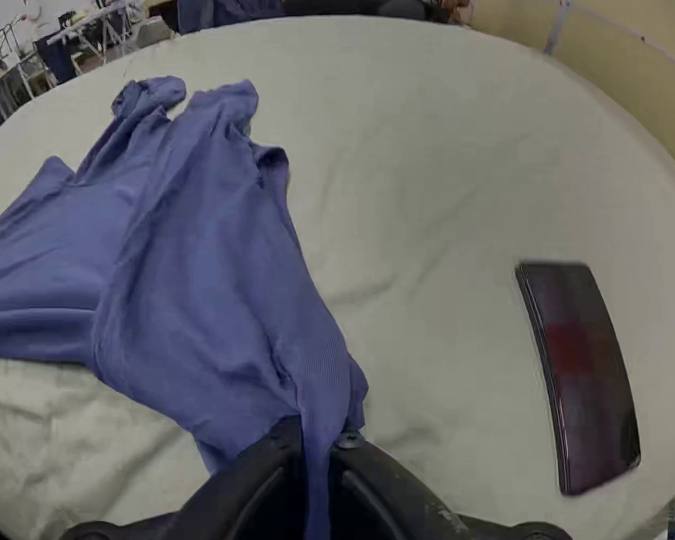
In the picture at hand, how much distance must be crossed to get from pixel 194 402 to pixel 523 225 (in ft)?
0.856

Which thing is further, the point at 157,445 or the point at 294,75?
the point at 294,75

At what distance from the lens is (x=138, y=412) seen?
0.136 metres

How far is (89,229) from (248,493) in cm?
23.9

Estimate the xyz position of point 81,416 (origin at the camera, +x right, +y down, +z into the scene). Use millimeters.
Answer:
(-162, 91, 132)

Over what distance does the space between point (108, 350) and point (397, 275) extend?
7.06 inches

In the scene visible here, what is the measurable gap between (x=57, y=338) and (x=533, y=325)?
1.023 feet

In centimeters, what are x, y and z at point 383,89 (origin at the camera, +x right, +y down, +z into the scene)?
(6.2, -23.9, 35.9)

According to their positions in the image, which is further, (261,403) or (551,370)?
(551,370)

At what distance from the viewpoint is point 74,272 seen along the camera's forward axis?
0.162m

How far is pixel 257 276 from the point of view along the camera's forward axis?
0.550ft

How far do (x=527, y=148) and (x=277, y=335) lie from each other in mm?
336

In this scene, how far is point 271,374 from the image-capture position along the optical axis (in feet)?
0.434

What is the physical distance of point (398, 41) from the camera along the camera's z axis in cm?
53.6

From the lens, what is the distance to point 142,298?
0.157m

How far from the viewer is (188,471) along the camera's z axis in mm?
124

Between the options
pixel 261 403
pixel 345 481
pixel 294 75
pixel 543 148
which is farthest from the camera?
pixel 294 75

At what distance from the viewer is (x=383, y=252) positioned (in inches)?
8.00

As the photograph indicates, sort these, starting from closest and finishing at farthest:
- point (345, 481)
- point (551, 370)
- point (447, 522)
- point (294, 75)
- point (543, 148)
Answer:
1. point (447, 522)
2. point (345, 481)
3. point (551, 370)
4. point (543, 148)
5. point (294, 75)

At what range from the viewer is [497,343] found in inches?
6.55

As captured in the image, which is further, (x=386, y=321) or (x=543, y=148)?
(x=543, y=148)

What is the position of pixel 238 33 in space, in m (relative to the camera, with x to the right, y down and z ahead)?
(-0.248, -0.627, 0.622)

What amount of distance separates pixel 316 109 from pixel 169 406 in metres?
0.324
